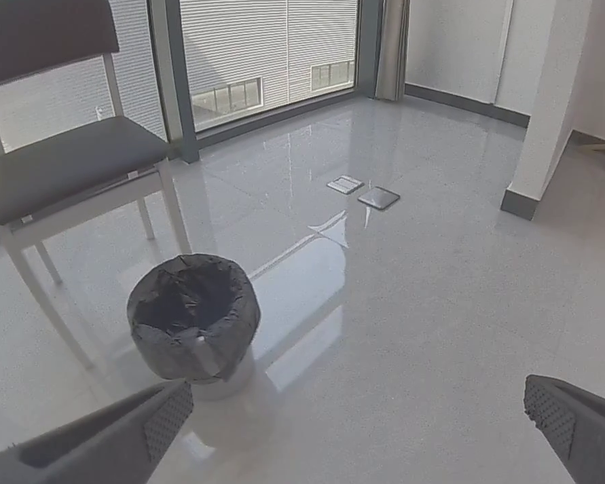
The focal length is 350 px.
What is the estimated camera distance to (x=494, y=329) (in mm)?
813

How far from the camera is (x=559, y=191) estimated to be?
1336mm

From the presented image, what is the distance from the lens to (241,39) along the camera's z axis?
5.442 ft

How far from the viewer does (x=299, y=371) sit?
0.77 meters

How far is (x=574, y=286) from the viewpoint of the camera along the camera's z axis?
2.914 ft

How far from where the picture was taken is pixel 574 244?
1046mm

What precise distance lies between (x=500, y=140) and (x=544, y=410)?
212.4 cm

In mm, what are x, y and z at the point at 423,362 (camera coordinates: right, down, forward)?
(275, 285, 767)

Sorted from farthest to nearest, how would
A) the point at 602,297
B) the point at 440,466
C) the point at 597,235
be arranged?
the point at 597,235 > the point at 602,297 > the point at 440,466

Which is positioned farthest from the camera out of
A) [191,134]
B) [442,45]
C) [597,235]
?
[442,45]

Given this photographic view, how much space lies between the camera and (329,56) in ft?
7.05

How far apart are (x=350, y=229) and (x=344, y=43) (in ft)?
5.49

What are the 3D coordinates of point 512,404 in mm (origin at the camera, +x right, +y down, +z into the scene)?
(449, 371, 650)

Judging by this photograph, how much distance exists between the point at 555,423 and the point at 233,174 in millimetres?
1520

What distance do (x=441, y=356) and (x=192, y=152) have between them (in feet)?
4.44

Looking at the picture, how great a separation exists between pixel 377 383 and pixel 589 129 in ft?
7.00

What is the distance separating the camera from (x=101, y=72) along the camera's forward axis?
4.162 ft

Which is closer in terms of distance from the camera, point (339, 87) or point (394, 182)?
point (394, 182)

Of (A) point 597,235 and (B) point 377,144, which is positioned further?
(B) point 377,144

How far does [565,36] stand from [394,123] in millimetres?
1242

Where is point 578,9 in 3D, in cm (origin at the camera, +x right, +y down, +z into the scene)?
(81.7, -69.9, 71.0)

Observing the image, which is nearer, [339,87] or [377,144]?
[377,144]

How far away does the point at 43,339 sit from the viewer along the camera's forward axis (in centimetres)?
83.5
